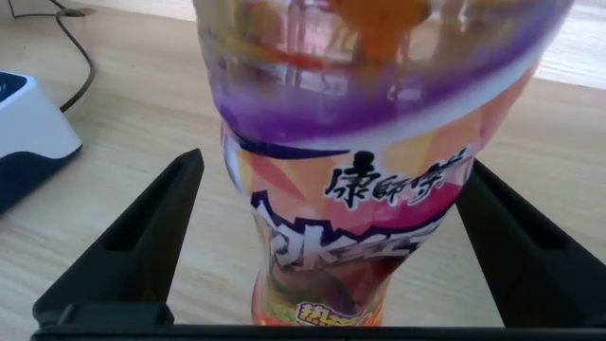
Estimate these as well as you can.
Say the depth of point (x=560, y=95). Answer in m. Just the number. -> 0.346
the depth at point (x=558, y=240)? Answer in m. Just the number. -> 0.079
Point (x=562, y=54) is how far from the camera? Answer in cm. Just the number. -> 36.1
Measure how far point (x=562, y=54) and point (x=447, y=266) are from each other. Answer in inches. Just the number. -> 13.0
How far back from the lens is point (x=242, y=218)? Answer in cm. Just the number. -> 22.4
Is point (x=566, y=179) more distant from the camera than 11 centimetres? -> yes
